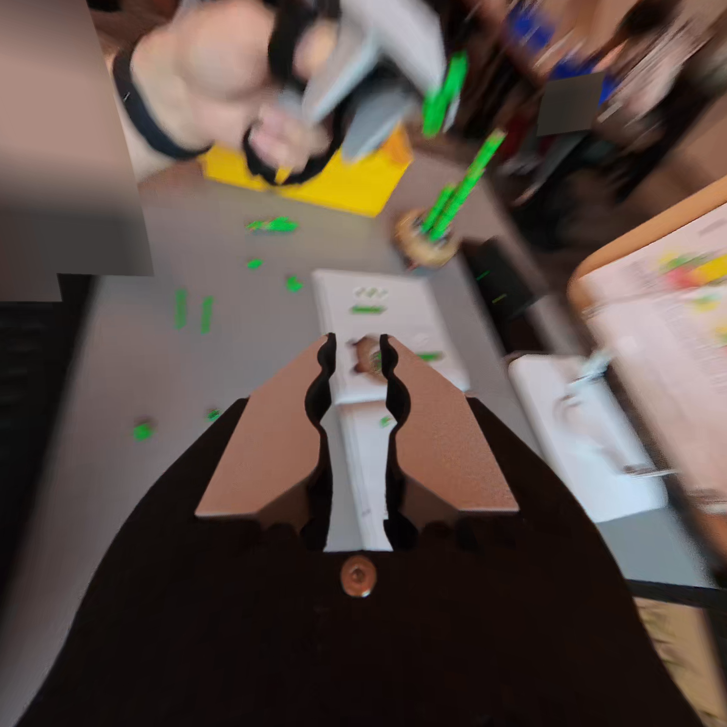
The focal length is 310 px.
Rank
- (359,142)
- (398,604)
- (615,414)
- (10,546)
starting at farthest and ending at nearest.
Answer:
(615,414) → (10,546) → (359,142) → (398,604)

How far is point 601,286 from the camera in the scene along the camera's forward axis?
1.116 ft

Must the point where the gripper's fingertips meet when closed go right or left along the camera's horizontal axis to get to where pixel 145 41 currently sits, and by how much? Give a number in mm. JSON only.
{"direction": "left", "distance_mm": 135}

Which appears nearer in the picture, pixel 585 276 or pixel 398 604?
pixel 398 604

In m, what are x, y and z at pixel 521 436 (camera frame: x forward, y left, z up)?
(0.393, -0.204, -0.094)

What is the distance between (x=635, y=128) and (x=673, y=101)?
604mm

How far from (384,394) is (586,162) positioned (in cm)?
285.4

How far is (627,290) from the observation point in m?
0.32

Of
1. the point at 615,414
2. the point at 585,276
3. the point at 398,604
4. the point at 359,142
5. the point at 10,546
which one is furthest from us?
the point at 615,414

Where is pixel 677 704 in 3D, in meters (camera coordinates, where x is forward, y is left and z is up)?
(0.041, -0.042, -0.046)

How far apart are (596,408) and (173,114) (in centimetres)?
58.8

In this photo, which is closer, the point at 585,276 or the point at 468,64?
the point at 585,276

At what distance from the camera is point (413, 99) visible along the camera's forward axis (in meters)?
0.14

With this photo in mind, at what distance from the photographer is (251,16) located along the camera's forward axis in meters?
0.16

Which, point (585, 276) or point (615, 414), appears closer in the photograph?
point (585, 276)

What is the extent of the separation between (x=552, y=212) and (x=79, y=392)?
274.5 cm

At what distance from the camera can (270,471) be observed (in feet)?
0.24

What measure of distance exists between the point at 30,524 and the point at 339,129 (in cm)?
34.3

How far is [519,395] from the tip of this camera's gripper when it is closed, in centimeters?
35.8

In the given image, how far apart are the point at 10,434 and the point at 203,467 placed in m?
0.26

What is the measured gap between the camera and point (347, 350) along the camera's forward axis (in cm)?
36.9

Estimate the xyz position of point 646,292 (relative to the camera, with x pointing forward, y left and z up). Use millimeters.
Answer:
(313, -290, 73)

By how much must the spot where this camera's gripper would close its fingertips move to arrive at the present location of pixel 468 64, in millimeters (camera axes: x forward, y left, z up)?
(2841, -1037, 2917)

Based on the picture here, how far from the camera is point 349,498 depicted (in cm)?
29.0

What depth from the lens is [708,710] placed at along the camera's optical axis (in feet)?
0.63

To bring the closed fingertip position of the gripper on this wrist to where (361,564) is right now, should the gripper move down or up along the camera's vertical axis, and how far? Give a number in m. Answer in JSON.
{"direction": "down", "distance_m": 0.048}

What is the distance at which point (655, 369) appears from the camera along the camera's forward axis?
294 mm
